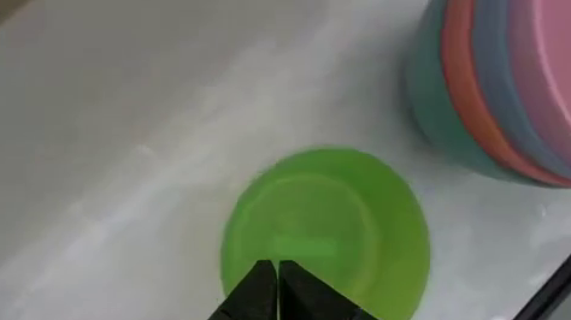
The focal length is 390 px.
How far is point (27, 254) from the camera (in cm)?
23.6
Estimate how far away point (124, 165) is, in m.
0.246
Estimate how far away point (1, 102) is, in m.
0.231
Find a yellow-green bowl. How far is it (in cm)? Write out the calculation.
Location: (324, 236)
Endpoints: (233, 210), (430, 251)
Size in pixels = √((430 - 233)² + (251 - 210)²) = 201 px
Physical size ≈ 13.8 cm
Distance = focal length × physical size / size in pixels = 390 × 13.8 / 201 = 26.8 cm
